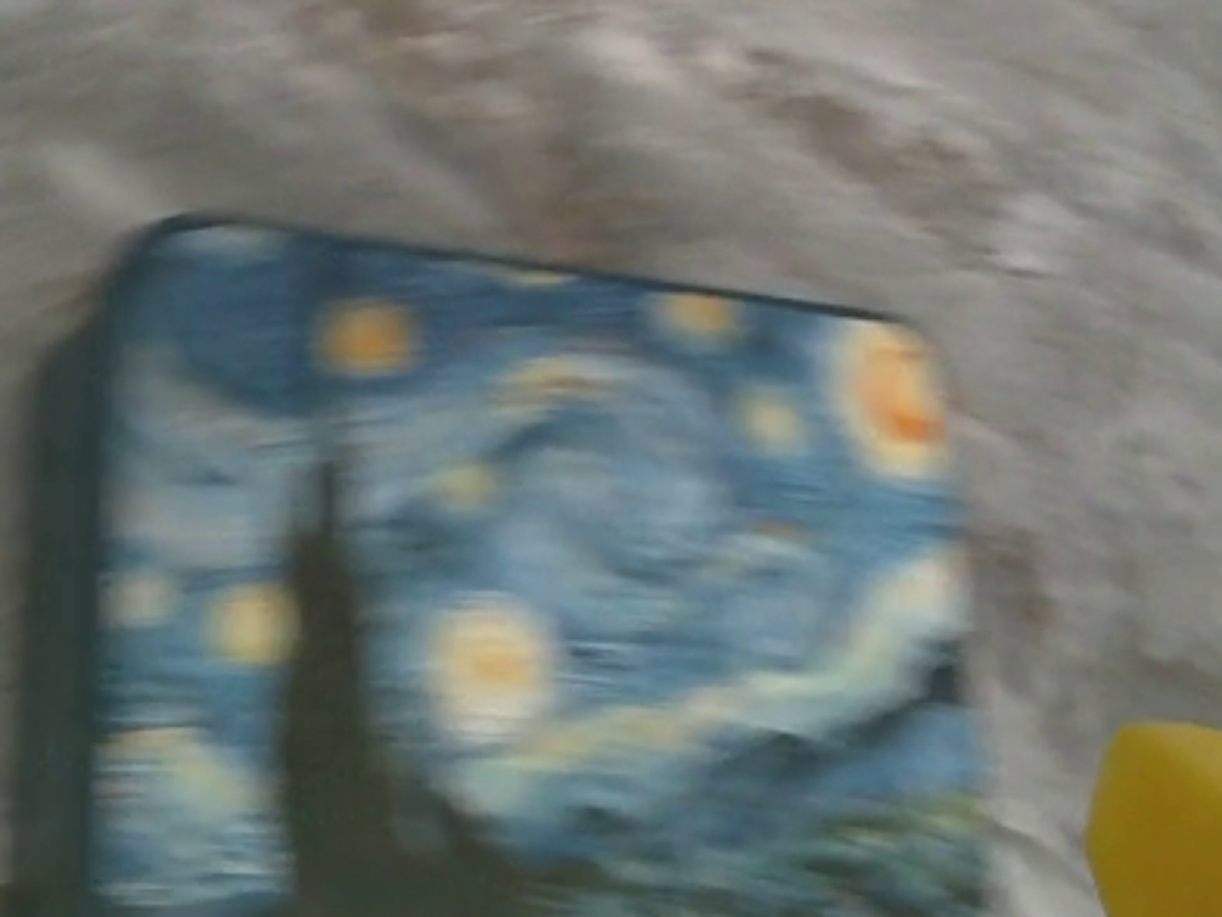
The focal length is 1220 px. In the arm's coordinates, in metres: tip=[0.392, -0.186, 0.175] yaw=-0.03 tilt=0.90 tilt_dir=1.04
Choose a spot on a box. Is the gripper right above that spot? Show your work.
Box: at (511, 645)
Where the gripper would land: (157, 764)
Offset right in the picture ~ 0.056 m
Offset up in the picture ~ 0.017 m
Picture right, in the arm's axes = (cos(yaw), sin(yaw)) = (cos(-0.03), sin(-0.03)) = (1.000, -0.030)
Picture up, in the arm's axes = (-sin(yaw), cos(yaw)) = (0.030, 1.000)
Move = offset right * picture right + offset up * picture up = 0.056 * (1.000, -0.030) + 0.017 * (0.030, 1.000) = (0.057, 0.015) m
Target = tip + move = (0.392, -0.186) + (0.057, 0.015) = (0.449, -0.171) m
Distance to move = sqrt(0.057**2 + 0.015**2) = 0.059 m
Lined up (within 0.02 m)? 0.059 >= 0.02, so no
